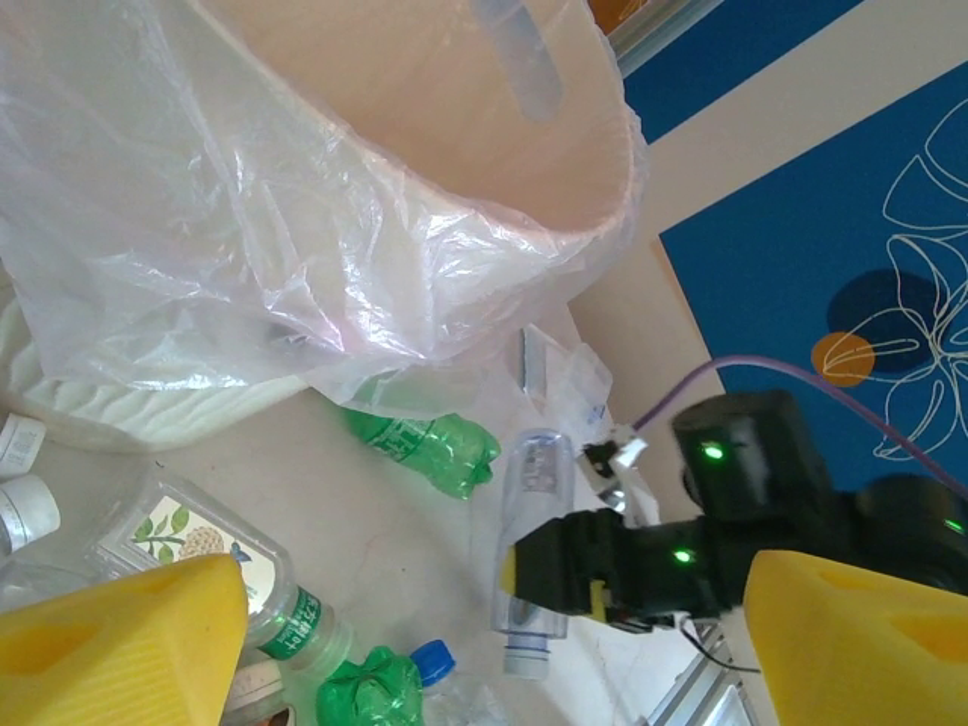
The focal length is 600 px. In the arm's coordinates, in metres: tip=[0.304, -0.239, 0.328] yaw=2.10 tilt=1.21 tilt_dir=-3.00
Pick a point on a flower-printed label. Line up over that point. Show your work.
Flower-printed label: at (168, 533)
Spot straight below the gripper: (23, 706)
Offset right in the image ≈ 0.020 m
Offset up in the image ≈ 0.072 m
Image right, in the arm's axes = (cos(yaw), sin(yaw)) = (cos(2.10), sin(2.10)) = (-0.505, 0.863)
Image up, in the arm's axes = (-sin(yaw), cos(yaw)) = (-0.863, -0.505)
Move = offset right × image right + offset up × image up = 0.020 × (-0.505, 0.863) + 0.072 × (-0.863, -0.505) = (-0.072, -0.019) m
New position = tip + move = (0.304, -0.239) + (-0.072, -0.019) = (0.232, -0.258) m
Distance to move = √((-0.072)² + (-0.019)²) = 0.074 m
Lined up before the move (within 0.02 m)? 0.074 ≥ 0.02, so no
